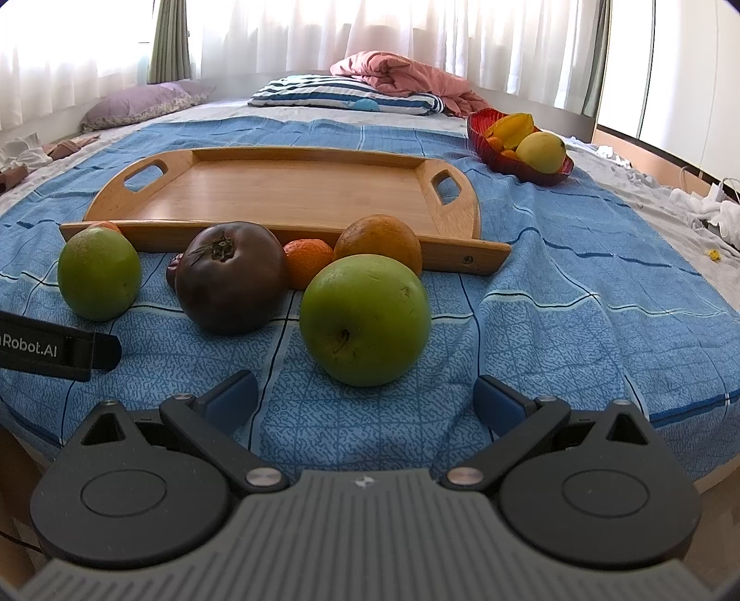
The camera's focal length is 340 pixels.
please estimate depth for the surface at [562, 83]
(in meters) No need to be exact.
1.38 meters
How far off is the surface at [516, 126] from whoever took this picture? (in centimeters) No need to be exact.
54 centimeters
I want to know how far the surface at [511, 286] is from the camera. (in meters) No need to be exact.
0.20 meters
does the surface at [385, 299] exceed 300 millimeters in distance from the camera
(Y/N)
N
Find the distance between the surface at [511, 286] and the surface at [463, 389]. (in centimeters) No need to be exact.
9 centimeters
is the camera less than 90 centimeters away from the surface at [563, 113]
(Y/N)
N
